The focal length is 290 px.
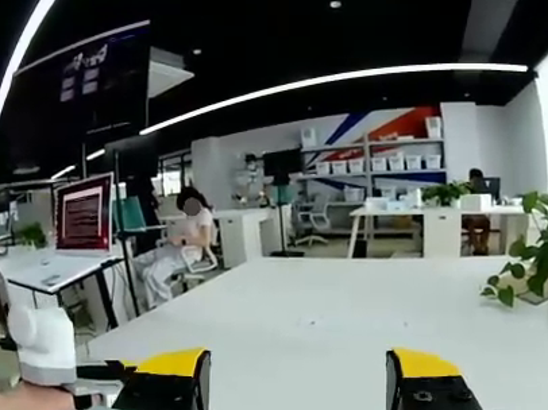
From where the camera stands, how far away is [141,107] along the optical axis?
71.7cm

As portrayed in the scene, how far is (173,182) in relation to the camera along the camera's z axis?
5966 millimetres

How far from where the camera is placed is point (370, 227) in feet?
15.56

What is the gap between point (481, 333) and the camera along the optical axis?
42.8cm

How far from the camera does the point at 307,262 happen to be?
1.22 meters

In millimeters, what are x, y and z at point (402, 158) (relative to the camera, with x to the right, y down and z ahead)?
(2684, -1016, 5510)

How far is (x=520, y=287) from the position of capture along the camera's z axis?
47.3cm

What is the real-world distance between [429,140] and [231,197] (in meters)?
4.48

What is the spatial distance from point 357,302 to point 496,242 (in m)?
4.28

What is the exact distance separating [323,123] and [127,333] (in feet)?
19.87

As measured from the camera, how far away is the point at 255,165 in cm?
606.6

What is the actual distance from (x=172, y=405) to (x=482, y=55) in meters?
4.89

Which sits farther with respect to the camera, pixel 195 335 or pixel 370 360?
pixel 195 335

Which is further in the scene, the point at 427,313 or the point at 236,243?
the point at 236,243

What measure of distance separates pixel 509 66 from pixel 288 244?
4898mm

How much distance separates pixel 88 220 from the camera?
78.2cm

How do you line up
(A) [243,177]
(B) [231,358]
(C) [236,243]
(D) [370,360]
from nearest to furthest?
(D) [370,360] → (B) [231,358] → (C) [236,243] → (A) [243,177]

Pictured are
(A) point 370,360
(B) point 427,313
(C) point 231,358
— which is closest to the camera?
(A) point 370,360

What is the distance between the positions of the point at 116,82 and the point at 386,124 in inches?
229.85

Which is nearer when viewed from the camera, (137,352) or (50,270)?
(137,352)

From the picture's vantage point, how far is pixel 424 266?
96.0 cm

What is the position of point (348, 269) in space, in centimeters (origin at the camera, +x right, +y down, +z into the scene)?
(28.9, 24.6, 105.4)

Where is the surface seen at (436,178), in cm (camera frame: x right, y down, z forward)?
(333.7, -59.8, 519.9)
